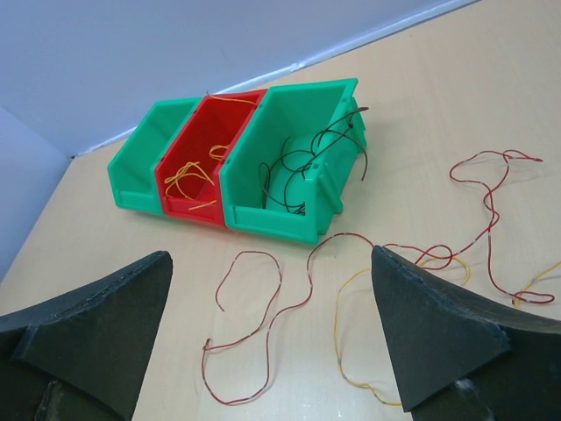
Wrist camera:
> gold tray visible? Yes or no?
No
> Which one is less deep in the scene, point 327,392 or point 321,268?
Going with point 327,392.
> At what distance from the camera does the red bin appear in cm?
Roughly 49.8 cm.
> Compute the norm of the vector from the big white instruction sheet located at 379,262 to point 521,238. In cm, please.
This image doesn't seem to have a big white instruction sheet in it.
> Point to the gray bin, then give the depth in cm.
I can't find the gray bin in this picture.
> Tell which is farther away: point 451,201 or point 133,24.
Point 133,24.
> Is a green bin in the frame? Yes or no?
Yes
